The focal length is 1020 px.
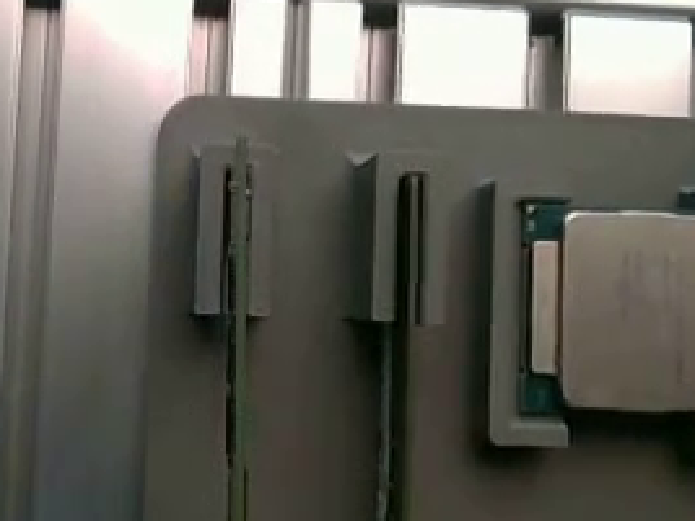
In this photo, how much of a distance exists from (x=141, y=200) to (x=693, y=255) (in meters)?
0.12

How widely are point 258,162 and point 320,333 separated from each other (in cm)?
4.4

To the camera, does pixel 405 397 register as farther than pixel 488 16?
No

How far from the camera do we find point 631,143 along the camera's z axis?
249mm

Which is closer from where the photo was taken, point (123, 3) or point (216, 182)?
point (216, 182)

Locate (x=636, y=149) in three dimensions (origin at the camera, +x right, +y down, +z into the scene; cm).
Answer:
(6.6, -2.6, 24.9)

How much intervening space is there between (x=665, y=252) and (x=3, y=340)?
148mm

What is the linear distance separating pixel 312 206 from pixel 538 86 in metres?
0.06

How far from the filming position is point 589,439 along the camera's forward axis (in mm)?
242

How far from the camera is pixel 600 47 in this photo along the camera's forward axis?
25.5 centimetres

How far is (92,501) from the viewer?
0.23 meters

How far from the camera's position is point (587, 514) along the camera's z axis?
241 mm

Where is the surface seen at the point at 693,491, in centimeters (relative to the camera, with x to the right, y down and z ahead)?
(7.7, 5.2, 24.6)

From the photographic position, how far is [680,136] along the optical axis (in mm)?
251

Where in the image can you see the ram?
(239, 397)

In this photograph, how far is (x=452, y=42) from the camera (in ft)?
0.82

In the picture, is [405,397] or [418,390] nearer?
[405,397]

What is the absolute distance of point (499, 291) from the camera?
9.04 inches

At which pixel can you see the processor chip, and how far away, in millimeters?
(644, 309), 231 millimeters
